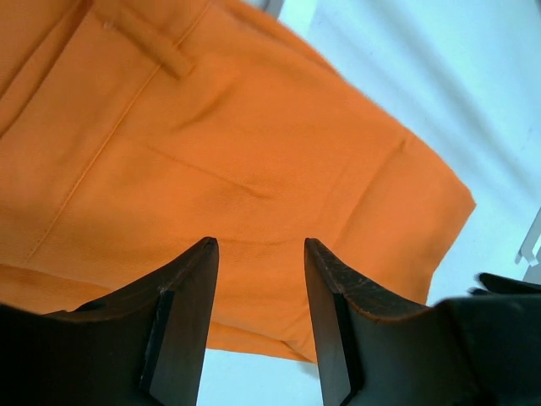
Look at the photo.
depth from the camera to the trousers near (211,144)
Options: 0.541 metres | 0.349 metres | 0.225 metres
0.225 metres

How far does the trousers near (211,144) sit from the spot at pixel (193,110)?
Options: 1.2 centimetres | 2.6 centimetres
2.6 centimetres

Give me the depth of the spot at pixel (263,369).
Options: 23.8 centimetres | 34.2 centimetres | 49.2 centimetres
34.2 centimetres

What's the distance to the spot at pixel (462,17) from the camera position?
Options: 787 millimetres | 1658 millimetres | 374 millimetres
374 millimetres

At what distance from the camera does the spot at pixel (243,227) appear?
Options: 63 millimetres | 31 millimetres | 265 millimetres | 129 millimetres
265 millimetres

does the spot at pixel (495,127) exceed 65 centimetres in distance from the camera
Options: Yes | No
No

